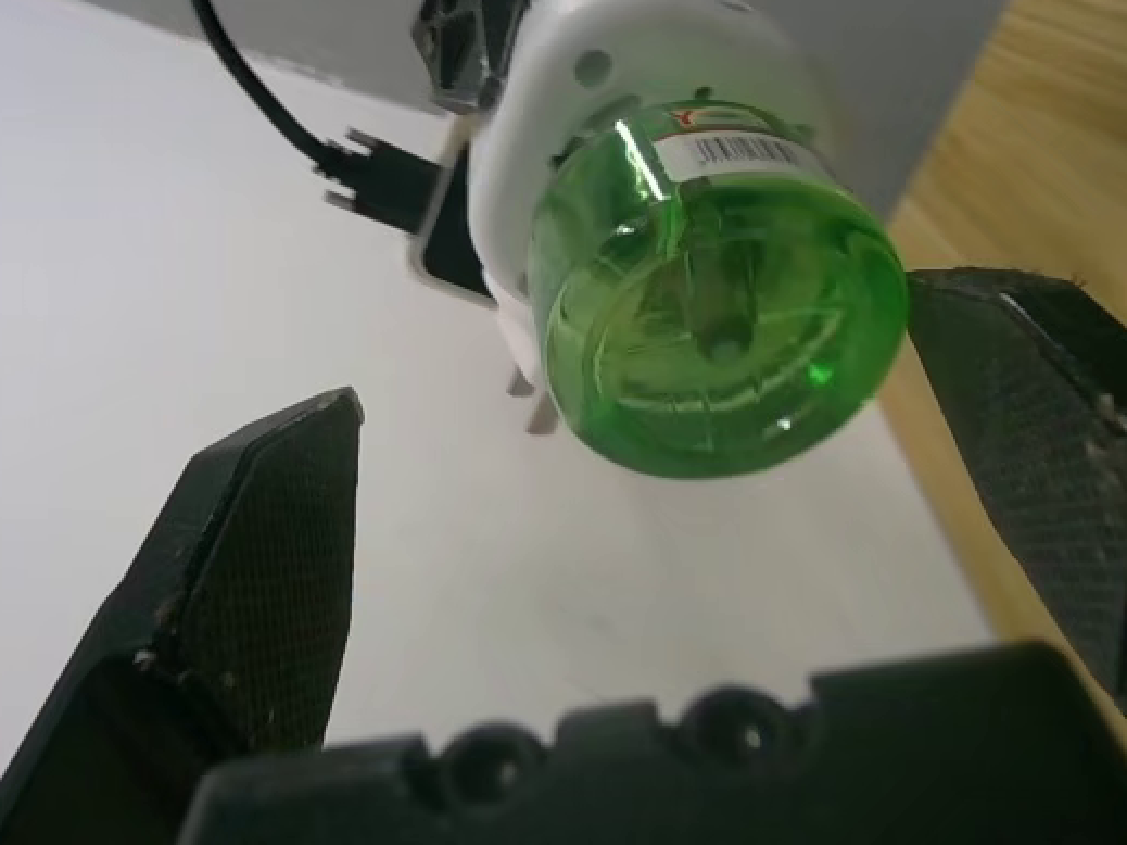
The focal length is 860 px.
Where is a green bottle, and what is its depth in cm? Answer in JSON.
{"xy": [711, 226], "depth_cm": 10.0}
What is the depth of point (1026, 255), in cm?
40.1
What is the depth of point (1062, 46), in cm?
43.6
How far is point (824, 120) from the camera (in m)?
0.12
